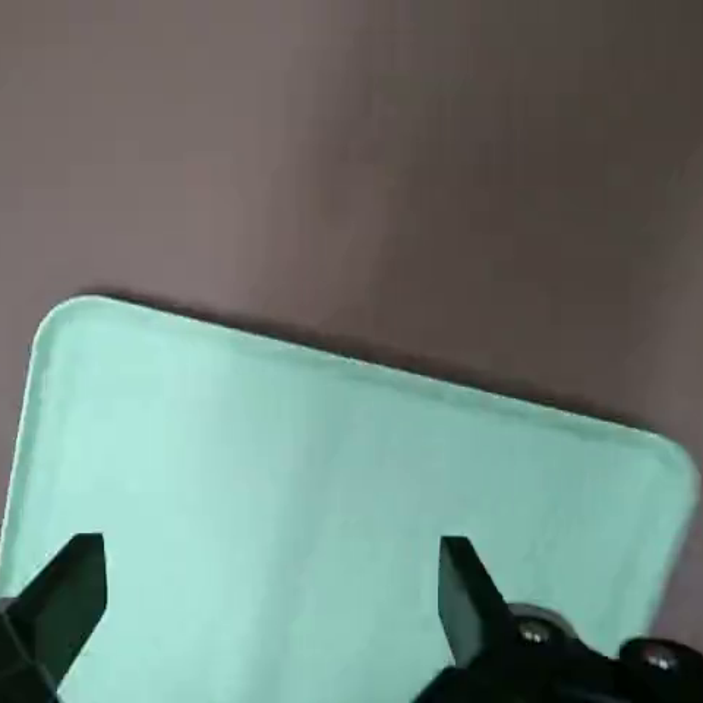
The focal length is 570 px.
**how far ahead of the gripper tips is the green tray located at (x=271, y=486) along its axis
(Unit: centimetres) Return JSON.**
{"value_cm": 16.3}

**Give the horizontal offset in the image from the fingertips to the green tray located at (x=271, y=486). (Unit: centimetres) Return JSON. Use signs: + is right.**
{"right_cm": -1.4}

